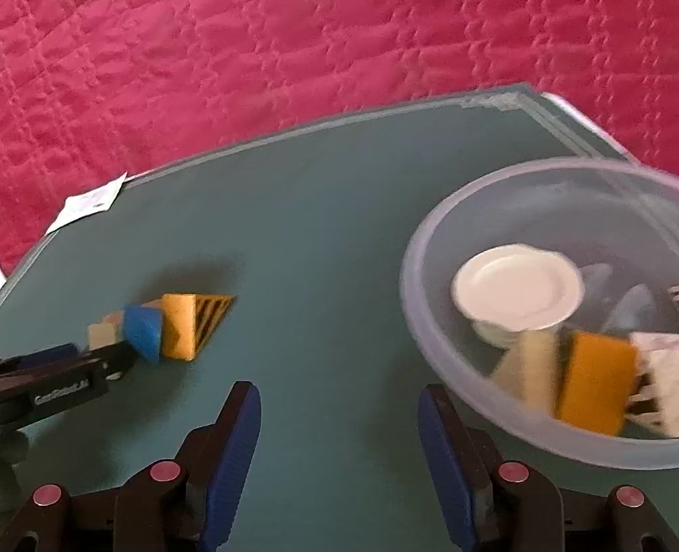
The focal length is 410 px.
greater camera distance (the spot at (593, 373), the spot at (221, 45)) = spot at (221, 45)
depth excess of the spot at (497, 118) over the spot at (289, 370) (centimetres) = 20.9
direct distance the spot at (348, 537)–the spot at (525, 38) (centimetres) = 61.4
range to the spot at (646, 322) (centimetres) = 17.5
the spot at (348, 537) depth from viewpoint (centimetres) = 14.1
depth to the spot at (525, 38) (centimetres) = 47.5
